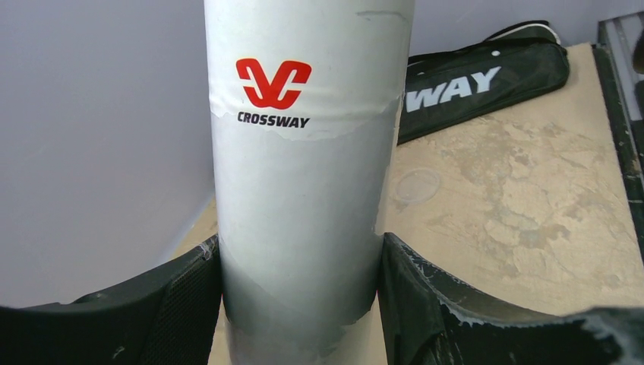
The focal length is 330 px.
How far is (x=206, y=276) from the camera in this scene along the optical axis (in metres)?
0.115

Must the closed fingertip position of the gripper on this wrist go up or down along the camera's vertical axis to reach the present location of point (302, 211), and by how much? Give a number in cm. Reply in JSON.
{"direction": "up", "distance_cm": 1.8}

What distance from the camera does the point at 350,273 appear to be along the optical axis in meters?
0.106

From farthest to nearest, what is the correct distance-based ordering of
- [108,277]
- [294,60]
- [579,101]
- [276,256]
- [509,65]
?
1. [108,277]
2. [509,65]
3. [579,101]
4. [276,256]
5. [294,60]

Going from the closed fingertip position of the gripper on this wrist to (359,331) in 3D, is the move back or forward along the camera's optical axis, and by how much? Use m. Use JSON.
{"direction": "back", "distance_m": 0.026}

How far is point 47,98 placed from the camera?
507mm

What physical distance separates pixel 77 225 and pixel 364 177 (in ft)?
2.013

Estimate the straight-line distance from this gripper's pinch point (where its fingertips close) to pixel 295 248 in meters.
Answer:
0.052

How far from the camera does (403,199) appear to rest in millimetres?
477

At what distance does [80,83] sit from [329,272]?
640 mm

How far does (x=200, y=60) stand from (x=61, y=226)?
43.9cm

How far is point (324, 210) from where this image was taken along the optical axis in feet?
0.305

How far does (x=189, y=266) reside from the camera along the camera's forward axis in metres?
0.103

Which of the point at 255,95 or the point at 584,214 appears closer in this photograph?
the point at 255,95

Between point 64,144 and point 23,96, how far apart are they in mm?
83

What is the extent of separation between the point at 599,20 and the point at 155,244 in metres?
0.900

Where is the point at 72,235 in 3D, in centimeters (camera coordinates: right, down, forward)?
(-41.6, 8.1, 52.8)

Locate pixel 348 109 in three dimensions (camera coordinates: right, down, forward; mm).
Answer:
(6, -20, 84)

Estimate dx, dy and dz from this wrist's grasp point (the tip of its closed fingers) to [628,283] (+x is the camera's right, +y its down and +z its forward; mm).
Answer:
(275, 62, 139)

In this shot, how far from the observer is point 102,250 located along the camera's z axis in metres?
0.564

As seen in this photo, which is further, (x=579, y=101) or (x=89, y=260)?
(x=89, y=260)

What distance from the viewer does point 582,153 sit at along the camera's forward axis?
398 mm

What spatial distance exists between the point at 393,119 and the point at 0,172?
60.6 cm

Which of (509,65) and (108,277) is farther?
(108,277)

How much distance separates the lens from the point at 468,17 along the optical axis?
616mm

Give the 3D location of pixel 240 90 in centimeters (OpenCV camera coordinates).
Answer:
(-2.2, -2.4, 8.3)

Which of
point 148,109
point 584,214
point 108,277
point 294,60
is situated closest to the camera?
point 294,60
